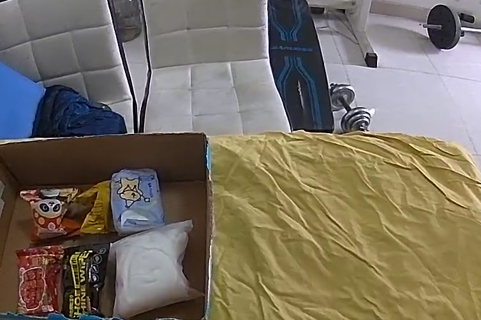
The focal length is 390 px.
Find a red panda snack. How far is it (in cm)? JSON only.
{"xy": [48, 215], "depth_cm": 53.6}
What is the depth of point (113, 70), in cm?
109.1
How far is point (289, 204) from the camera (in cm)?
58.8
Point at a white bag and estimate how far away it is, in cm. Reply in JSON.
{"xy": [152, 269], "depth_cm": 48.1}
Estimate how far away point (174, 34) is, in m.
1.164
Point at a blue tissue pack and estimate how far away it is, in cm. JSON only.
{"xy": [136, 196], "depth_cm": 54.6}
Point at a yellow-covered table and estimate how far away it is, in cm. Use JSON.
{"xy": [333, 291], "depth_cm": 52.1}
